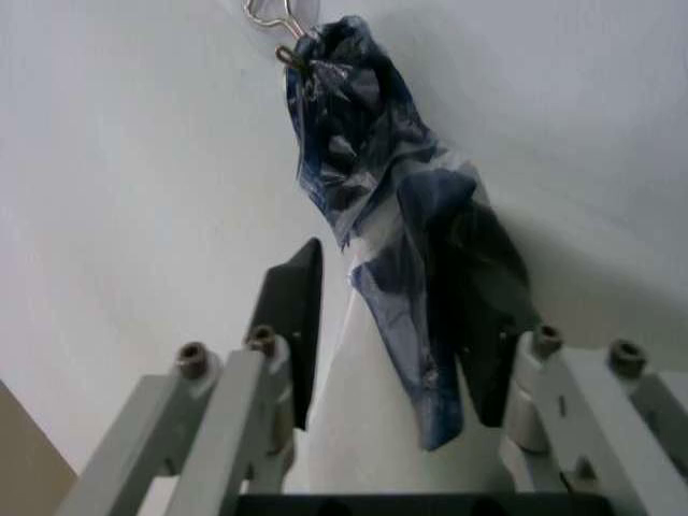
nearer item, pixel (267, 165) vs pixel (565, 87) ... pixel (565, 87)
pixel (189, 42) depth (from camera) ... 16.9 cm
pixel (557, 104) distance to camera ... 11.4 cm
depth of pixel (85, 259) ... 30.0 cm
depth reading for pixel (611, 95) ... 10.7 cm
pixel (557, 104) / pixel (565, 87) distance ... 0.4 cm
pixel (189, 42) to pixel (267, 165) dist ... 5.7 cm
measured depth of pixel (339, 180) ... 12.3 cm
